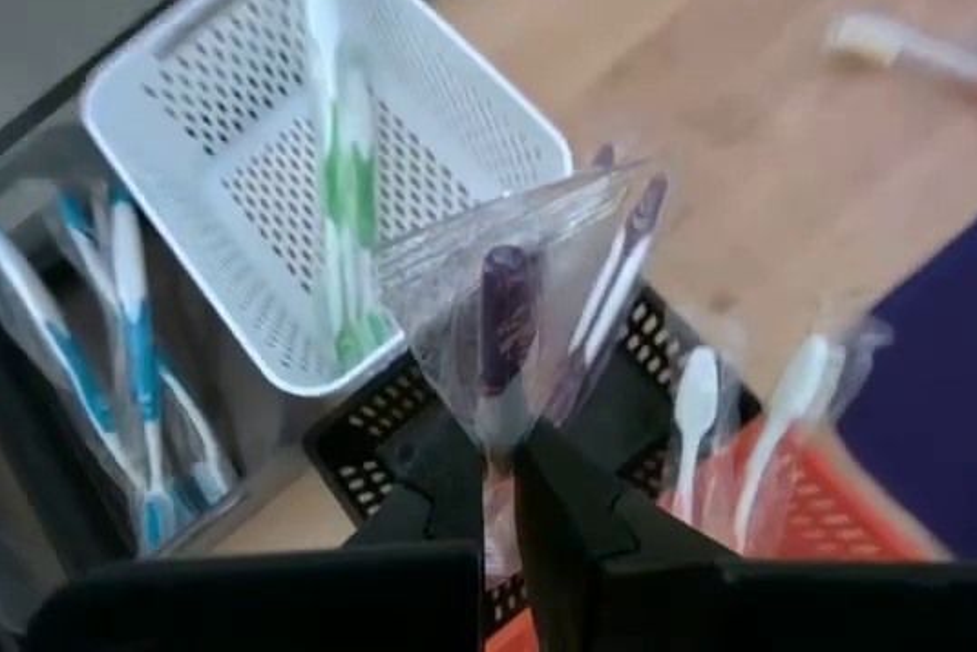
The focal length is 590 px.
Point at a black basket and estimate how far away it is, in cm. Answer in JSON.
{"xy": [360, 448], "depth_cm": 27.9}
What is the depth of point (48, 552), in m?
0.289
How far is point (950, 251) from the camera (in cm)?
27.9
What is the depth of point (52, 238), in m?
0.300
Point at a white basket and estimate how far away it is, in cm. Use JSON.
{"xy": [194, 97], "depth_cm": 30.7}
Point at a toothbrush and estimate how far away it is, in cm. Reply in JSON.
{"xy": [808, 386], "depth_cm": 20.6}
